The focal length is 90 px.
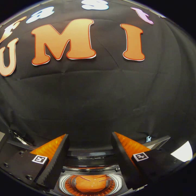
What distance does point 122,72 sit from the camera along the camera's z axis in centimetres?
52.6

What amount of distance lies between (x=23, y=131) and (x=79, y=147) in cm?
67.3

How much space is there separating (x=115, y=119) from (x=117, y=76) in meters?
0.39

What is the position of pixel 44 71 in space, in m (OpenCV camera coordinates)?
(-0.317, -0.189, 0.433)

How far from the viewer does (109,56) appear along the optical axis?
466mm

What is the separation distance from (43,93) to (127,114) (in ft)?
2.17

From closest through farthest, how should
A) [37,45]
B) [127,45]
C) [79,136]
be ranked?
1. [37,45]
2. [127,45]
3. [79,136]

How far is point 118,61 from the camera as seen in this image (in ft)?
1.60

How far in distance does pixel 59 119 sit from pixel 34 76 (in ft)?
1.32

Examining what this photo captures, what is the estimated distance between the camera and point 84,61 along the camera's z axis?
45.5cm

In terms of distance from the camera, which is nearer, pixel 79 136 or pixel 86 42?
pixel 86 42

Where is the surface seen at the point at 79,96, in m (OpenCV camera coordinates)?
(-0.115, -0.009, 0.551)

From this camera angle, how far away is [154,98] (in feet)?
2.21

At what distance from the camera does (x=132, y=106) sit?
66.7cm

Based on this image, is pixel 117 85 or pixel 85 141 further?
pixel 85 141

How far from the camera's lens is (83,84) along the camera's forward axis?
1.707 ft

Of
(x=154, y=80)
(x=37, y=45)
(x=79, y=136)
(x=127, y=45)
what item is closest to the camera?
(x=37, y=45)

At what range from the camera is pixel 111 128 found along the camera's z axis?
73.3cm

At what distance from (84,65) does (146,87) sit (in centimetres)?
48.7

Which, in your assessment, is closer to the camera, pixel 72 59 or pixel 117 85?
pixel 72 59

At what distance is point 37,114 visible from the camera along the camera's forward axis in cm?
55.6

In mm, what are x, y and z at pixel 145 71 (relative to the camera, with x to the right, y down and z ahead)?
(350, -221, 546)

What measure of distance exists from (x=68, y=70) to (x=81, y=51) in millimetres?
148
